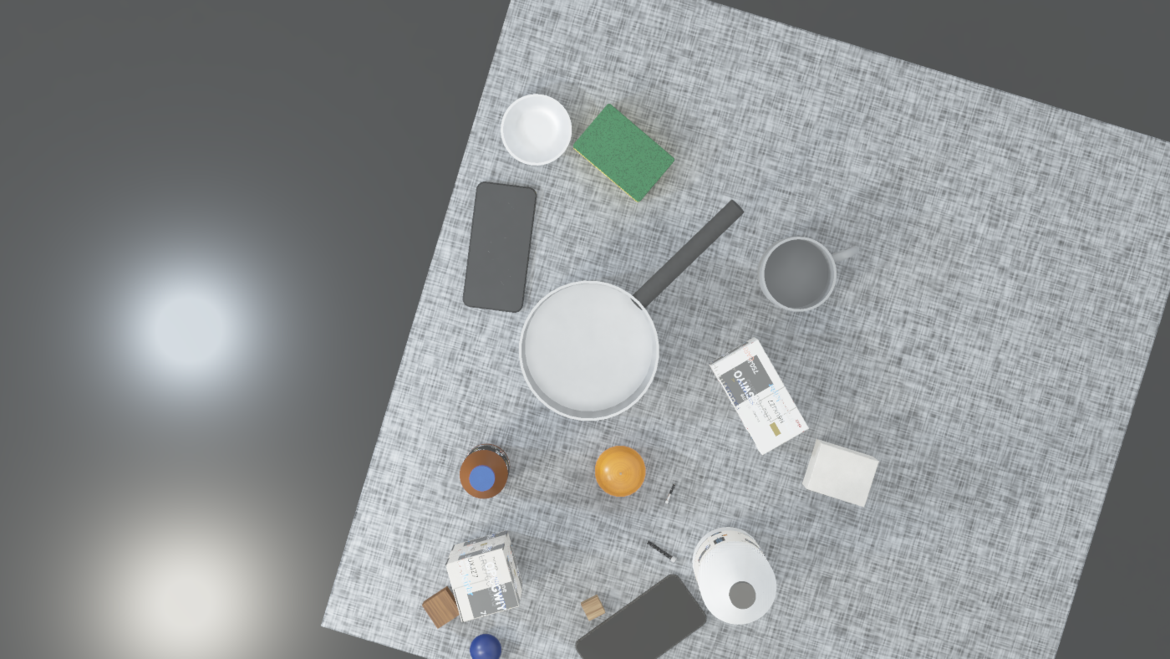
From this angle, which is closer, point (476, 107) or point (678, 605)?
point (678, 605)

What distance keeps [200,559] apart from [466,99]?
0.794 m

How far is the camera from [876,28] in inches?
154.40

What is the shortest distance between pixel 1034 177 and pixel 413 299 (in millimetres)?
1058

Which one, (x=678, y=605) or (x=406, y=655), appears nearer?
(x=678, y=605)

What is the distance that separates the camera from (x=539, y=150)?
327.0 centimetres

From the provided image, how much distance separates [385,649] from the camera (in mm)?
3954

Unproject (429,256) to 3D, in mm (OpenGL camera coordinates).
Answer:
(-233, 109, -3933)

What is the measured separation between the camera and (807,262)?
3.276 metres

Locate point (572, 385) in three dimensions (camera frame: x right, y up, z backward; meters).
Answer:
(-0.015, -0.069, -3.281)

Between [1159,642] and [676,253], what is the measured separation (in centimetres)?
121.8

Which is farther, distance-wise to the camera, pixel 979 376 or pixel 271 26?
pixel 271 26

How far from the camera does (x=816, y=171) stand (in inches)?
128.99

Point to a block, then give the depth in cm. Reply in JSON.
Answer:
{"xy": [592, 607], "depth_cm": 327.3}

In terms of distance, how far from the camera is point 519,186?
128.73 inches

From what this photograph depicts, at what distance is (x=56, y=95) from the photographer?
392.4 centimetres

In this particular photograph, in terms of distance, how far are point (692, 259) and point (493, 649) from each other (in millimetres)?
544

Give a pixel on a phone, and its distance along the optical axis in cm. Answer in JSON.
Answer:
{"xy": [499, 247], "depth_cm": 327.1}

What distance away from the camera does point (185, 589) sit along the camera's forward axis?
395.1 centimetres
